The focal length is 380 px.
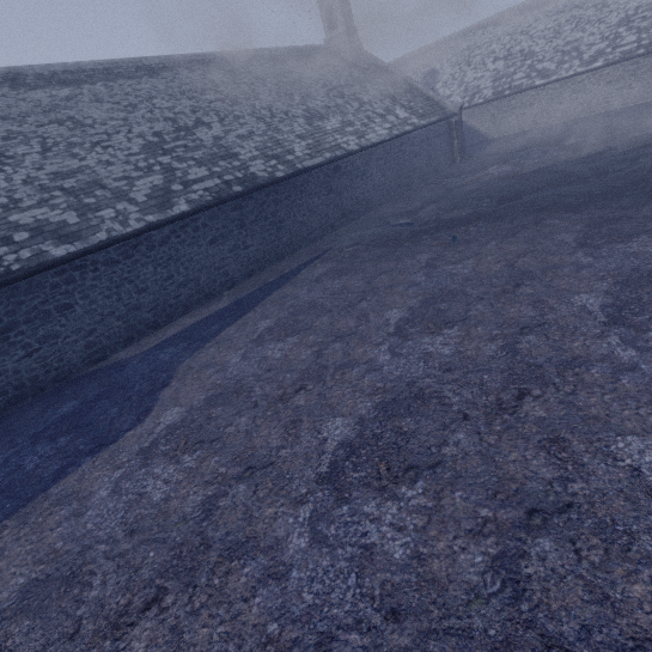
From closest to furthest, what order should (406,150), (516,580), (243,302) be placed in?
(516,580) < (243,302) < (406,150)

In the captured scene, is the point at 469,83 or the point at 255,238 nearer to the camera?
the point at 255,238

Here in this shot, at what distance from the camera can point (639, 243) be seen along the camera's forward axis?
299 inches

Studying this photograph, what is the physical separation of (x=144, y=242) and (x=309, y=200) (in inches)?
275

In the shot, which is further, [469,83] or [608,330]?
[469,83]

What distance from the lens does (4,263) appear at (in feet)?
29.1

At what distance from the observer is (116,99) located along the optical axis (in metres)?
14.1

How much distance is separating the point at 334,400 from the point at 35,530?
4.46 meters

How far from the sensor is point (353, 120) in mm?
18631

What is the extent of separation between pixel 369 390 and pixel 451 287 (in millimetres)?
3614

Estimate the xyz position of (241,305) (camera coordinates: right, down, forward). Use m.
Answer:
(-2.52, -0.63, 11.31)

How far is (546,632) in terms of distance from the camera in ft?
9.38

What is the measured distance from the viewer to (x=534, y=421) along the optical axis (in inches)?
178

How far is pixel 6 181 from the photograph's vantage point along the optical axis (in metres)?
10.3

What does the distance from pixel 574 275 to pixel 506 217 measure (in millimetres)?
4961

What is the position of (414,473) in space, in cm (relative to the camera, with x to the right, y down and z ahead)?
(99, 163, 437)

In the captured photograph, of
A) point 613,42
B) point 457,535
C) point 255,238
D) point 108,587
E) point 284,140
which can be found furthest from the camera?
point 613,42

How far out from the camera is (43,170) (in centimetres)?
1098

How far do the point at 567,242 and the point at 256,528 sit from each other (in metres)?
8.62

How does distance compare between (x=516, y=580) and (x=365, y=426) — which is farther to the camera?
(x=365, y=426)

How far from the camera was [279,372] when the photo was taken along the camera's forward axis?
7.20 metres

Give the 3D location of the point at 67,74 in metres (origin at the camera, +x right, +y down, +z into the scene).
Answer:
(-9.88, -9.62, 14.13)

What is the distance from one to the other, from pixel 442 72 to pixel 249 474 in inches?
1552
